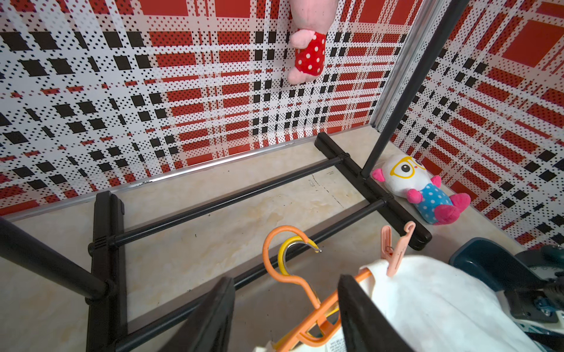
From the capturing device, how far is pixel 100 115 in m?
0.379

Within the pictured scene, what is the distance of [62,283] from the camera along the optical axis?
23.0cm

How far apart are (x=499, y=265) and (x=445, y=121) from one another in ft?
1.319

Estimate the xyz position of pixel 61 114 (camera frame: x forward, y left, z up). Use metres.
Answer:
(0.350, 0.396, 0.099)

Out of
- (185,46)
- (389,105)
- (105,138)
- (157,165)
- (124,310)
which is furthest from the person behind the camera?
(389,105)

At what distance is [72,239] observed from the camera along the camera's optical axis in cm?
36.8

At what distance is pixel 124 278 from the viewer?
1.086ft

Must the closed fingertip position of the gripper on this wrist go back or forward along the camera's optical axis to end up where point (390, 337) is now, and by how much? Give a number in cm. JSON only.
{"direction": "back", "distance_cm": 3.7}

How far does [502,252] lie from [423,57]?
0.390m

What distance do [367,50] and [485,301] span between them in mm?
602

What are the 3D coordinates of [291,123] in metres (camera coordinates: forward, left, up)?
(0.650, -0.023, 0.157)

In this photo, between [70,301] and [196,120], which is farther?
[196,120]

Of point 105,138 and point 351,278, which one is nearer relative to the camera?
point 351,278

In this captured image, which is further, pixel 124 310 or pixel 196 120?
pixel 196 120

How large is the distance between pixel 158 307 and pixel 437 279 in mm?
407

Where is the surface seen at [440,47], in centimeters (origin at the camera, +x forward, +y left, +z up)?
(32.1, -25.2, 19.4)

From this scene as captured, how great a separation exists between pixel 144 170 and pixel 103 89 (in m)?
0.201

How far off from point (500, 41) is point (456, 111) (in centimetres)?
16.9

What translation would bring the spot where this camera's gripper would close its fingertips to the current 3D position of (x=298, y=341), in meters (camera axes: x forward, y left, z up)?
(0.100, -0.013, -0.104)

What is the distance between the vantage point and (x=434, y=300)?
236 millimetres

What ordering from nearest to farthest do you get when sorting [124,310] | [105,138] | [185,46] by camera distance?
[124,310], [185,46], [105,138]

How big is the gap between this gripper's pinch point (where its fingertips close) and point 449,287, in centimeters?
26.9

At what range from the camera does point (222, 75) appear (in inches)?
17.43

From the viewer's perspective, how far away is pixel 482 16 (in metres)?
0.494

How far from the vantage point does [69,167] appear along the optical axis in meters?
0.413

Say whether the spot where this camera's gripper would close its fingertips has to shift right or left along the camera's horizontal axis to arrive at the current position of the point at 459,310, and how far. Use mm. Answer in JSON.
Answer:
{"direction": "right", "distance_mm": 204}

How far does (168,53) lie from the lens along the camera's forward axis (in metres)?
0.368
